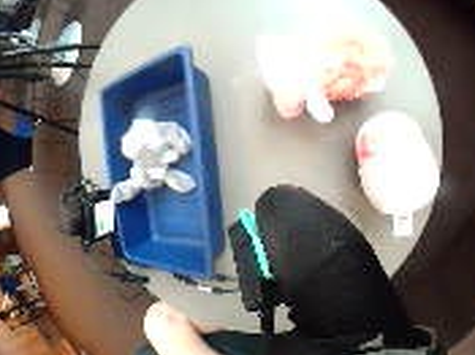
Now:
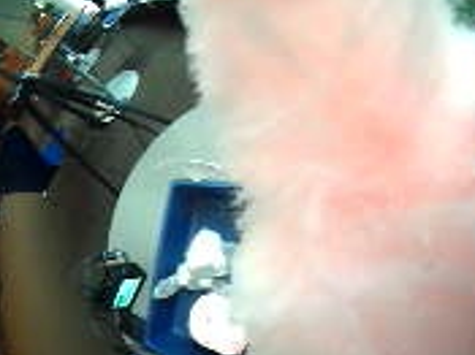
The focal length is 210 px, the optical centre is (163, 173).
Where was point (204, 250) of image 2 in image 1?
[141, 138]
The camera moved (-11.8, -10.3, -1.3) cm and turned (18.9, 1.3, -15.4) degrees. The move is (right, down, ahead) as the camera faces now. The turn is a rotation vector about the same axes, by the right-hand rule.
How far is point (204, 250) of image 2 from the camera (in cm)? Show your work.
Same point in image 1: (141, 138)
Lens distortion: too large to triangulate
Depth ≈ 37.2 cm
